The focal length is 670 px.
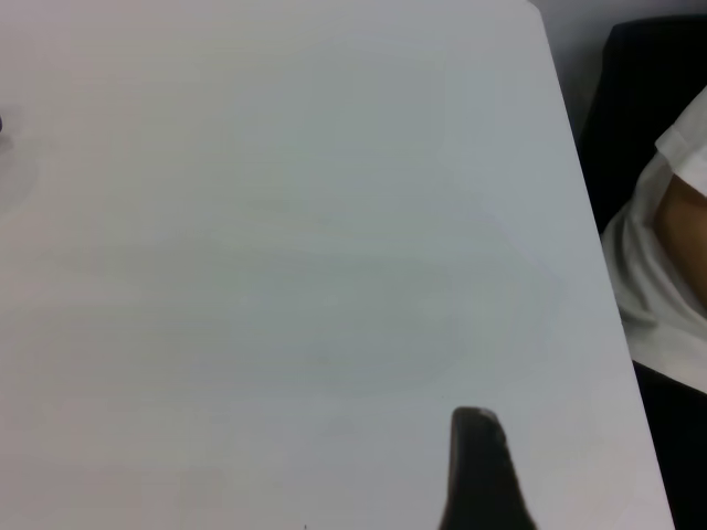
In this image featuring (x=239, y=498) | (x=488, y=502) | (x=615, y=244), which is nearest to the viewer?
(x=488, y=502)

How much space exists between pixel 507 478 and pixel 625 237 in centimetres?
75.4

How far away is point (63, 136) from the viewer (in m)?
0.59

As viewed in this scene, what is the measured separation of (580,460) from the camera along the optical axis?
479mm

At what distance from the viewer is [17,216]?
1.778ft

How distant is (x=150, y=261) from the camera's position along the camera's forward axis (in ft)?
1.74

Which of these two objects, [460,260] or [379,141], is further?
[379,141]

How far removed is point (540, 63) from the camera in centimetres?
68.7

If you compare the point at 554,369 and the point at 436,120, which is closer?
the point at 554,369

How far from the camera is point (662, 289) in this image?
74.6 cm

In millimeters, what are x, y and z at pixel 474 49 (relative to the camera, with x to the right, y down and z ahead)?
(129, -226, 689)

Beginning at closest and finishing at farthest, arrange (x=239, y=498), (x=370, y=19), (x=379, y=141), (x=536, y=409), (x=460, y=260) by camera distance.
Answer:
1. (x=239, y=498)
2. (x=536, y=409)
3. (x=460, y=260)
4. (x=379, y=141)
5. (x=370, y=19)

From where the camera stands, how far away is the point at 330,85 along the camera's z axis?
0.65 meters

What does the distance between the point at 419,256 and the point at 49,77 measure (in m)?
0.38

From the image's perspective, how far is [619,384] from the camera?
1.679ft

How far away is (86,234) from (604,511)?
43.6cm

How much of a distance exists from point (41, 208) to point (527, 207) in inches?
16.04

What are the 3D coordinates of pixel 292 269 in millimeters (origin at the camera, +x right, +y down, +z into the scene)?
(-44, -1, 538)

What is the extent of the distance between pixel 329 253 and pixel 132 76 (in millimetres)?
261

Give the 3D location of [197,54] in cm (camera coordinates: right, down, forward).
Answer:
(-14.5, -20.8, 65.1)

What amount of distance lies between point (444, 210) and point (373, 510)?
25.9 centimetres

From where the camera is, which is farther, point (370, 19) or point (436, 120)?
point (370, 19)

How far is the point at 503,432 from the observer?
0.48 m
